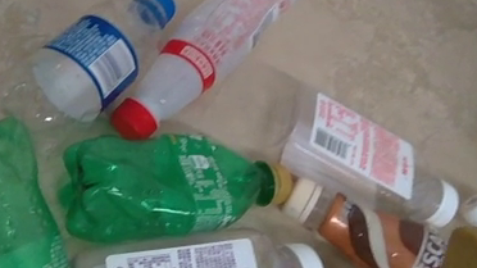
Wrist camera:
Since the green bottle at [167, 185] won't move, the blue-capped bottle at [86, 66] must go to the right in the image to meet it.
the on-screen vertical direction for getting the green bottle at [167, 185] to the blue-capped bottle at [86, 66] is up
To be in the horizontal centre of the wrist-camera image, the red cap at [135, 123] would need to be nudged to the right.
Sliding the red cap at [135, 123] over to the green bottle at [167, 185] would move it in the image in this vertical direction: down.
